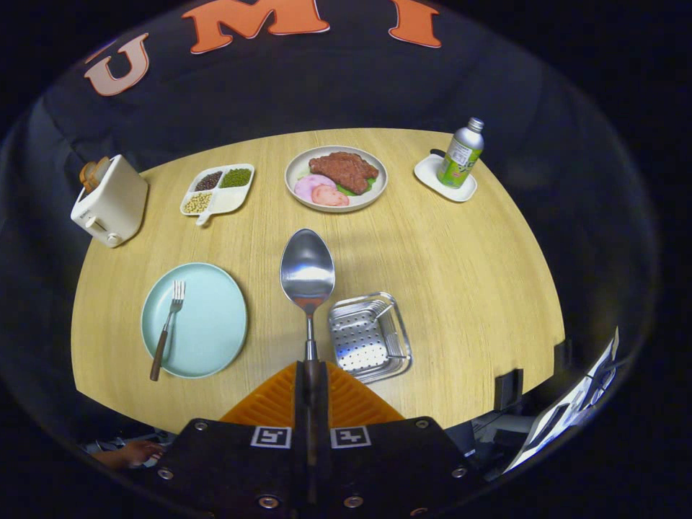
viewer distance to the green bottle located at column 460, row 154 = 372 millimetres
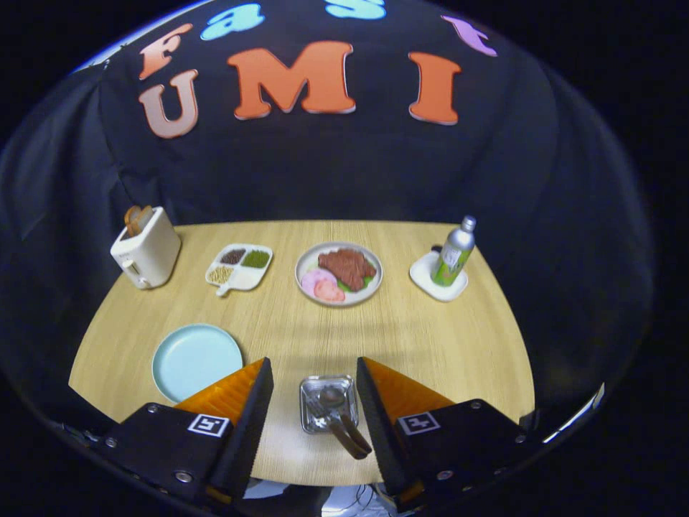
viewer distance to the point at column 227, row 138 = 590 millimetres
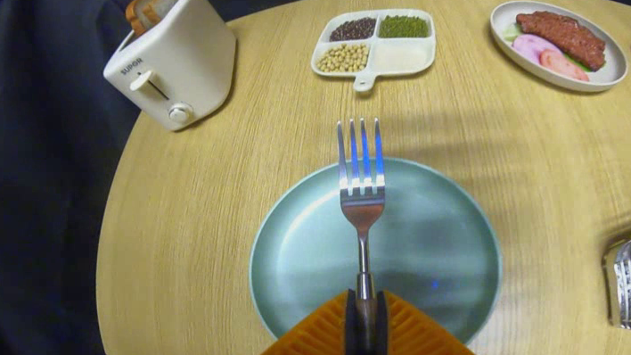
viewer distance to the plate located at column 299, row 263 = 255 millimetres
